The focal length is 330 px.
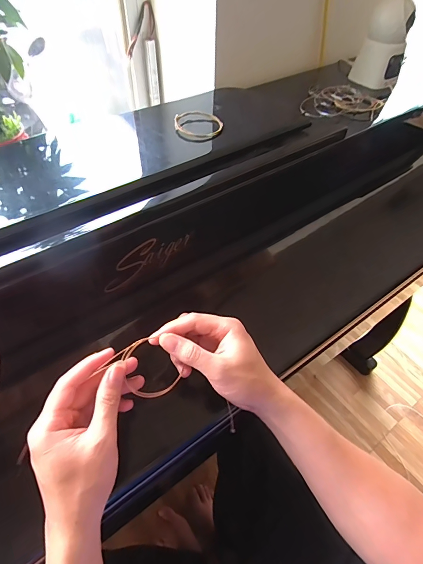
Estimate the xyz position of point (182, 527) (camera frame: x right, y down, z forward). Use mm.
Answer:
(-77, 647, 875)

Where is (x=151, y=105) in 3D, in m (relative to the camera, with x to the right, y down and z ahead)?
(-0.132, -0.391, 0.734)

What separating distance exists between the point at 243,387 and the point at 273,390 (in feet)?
0.11

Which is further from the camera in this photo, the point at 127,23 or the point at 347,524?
the point at 127,23

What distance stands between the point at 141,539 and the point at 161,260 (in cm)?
88.8

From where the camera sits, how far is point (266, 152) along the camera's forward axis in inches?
17.89

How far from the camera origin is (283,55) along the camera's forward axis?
668mm

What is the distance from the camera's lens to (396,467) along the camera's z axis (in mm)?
1019

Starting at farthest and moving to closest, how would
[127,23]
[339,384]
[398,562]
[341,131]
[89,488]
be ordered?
[339,384] → [127,23] → [341,131] → [398,562] → [89,488]

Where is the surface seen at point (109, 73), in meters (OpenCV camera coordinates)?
(-0.425, -0.874, 1.387)

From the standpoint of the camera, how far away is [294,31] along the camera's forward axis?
0.64 m

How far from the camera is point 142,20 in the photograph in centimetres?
62.4

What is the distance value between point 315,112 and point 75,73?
117.8cm

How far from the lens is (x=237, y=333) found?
335 mm

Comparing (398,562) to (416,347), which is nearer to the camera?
(398,562)

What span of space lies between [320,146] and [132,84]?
45.5 centimetres

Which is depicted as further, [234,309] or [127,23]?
[234,309]

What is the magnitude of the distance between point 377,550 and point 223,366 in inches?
9.27

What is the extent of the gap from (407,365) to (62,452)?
1.28 m

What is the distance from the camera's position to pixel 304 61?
67.0cm

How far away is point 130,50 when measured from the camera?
25.60 inches

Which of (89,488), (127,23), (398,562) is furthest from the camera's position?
(127,23)

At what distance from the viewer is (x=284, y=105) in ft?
1.79
